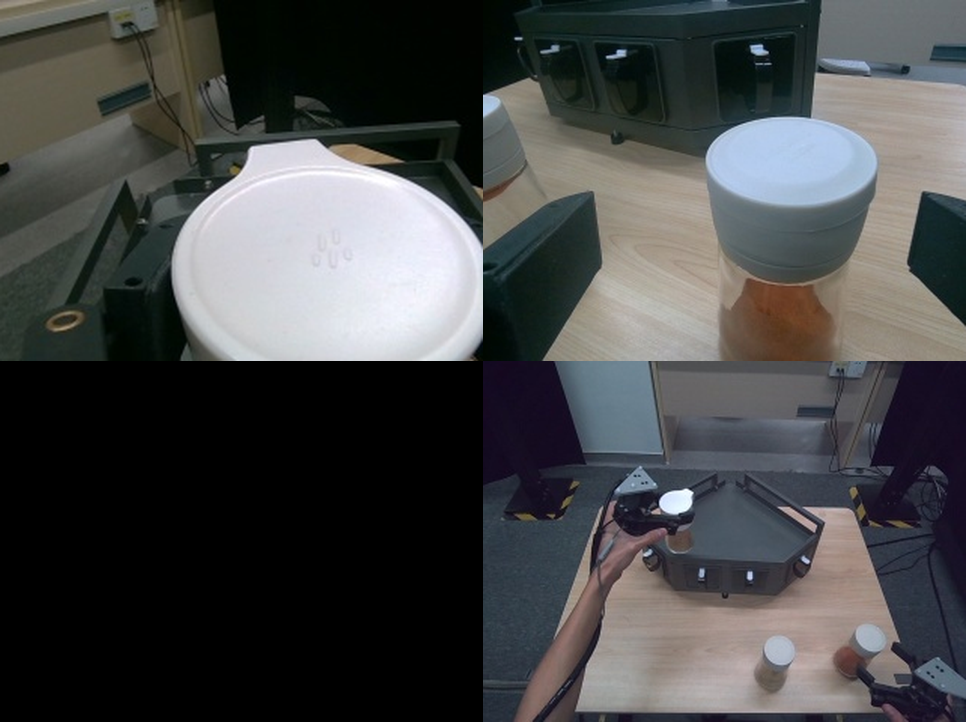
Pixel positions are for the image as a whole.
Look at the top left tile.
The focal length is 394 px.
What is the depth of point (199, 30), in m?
1.59
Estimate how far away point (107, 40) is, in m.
1.39
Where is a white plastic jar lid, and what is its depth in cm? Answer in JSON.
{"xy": [332, 271], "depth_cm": 7.2}
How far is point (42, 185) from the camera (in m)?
1.82
